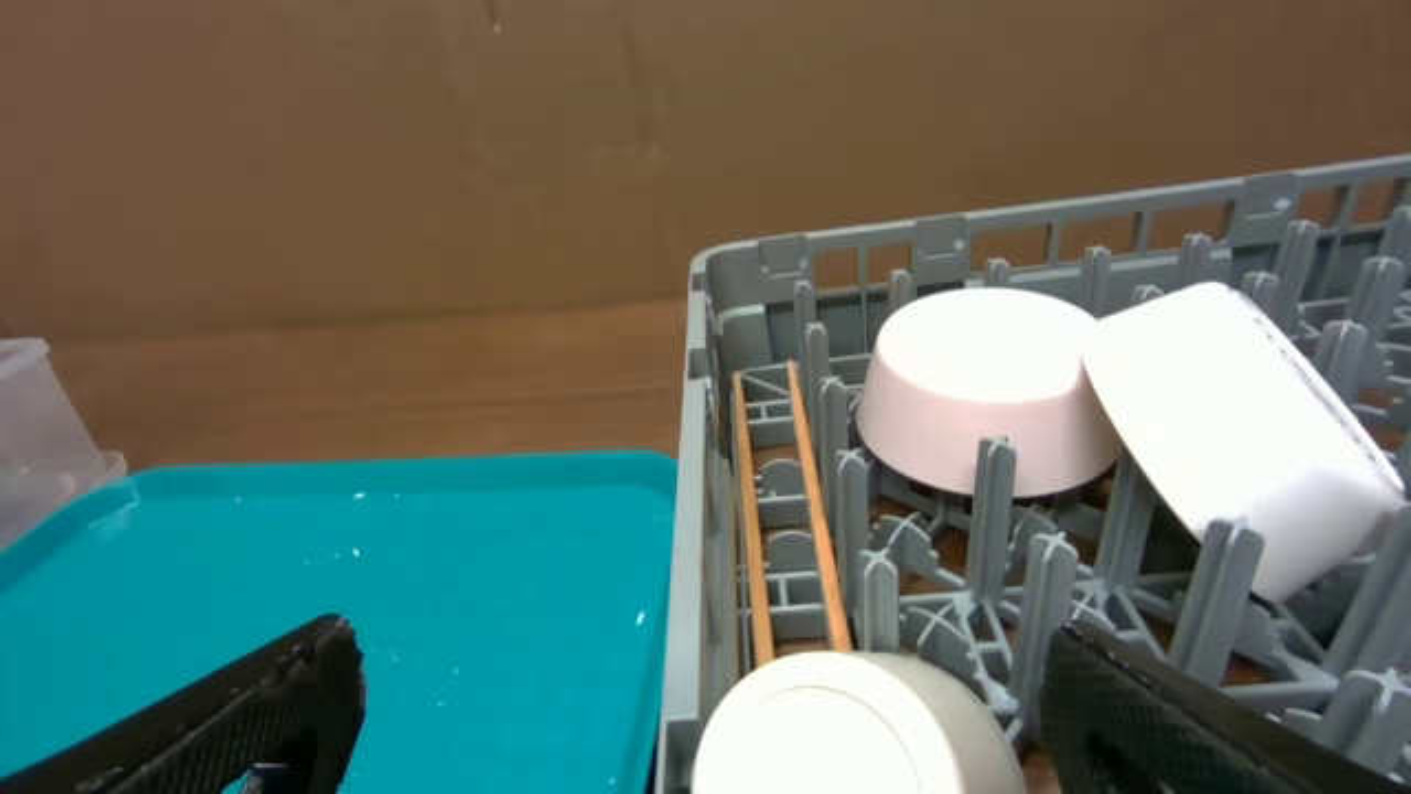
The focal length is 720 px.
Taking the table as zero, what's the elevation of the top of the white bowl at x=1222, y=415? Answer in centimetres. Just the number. 12
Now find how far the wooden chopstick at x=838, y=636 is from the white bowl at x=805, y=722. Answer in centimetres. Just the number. 13
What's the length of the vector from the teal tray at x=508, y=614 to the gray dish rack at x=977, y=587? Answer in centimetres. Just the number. 21
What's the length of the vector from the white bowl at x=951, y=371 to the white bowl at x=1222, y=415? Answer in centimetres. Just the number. 9
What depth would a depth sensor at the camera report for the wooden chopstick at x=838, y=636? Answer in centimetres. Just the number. 26
